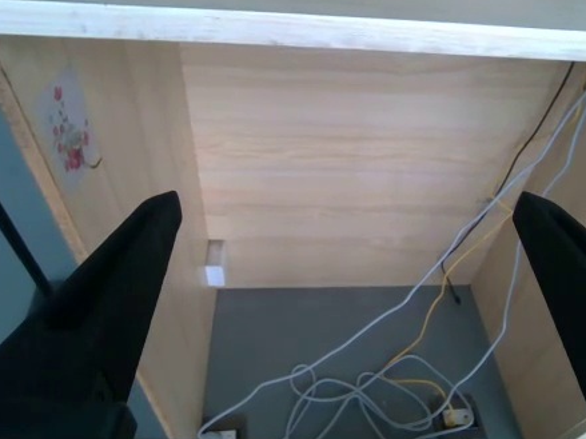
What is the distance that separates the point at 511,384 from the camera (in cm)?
105.1

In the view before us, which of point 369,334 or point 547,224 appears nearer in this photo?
point 547,224

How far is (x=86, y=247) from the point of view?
396 millimetres

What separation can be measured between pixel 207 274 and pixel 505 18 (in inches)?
35.04

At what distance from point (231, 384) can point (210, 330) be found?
5.48 inches

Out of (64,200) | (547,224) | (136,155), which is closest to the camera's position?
(547,224)

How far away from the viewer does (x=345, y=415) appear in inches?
40.55

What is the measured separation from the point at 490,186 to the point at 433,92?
0.984 ft

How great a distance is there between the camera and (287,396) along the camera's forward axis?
3.454 ft

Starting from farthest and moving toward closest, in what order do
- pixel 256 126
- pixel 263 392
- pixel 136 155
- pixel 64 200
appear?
pixel 263 392 → pixel 256 126 → pixel 136 155 → pixel 64 200

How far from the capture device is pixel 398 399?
1.051 metres

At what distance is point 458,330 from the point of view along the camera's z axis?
1.162 m

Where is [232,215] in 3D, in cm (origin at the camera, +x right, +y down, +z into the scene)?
(-13.1, -0.7, 102.6)

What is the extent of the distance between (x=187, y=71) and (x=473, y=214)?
71.1cm

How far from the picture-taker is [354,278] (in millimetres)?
1216

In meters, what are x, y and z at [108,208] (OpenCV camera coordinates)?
(-0.176, -0.010, 0.446)

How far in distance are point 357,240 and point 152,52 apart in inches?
26.18

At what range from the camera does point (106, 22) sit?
0.766ft

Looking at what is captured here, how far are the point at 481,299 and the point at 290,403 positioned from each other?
57.3 centimetres

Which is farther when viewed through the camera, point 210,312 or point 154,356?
point 210,312

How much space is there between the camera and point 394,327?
1162mm

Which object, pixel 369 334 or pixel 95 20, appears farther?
pixel 369 334

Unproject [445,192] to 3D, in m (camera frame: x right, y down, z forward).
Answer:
(0.347, -0.058, 0.999)
